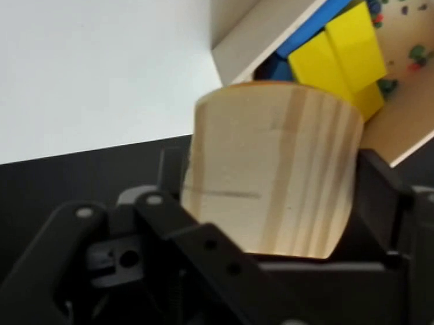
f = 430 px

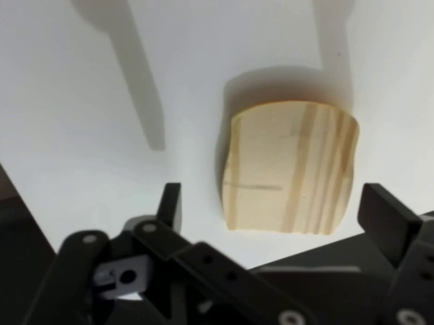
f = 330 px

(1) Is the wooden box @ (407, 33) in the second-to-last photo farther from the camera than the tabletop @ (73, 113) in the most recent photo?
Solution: Yes.
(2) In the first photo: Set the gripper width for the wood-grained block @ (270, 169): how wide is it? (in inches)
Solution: ~2.5 in.
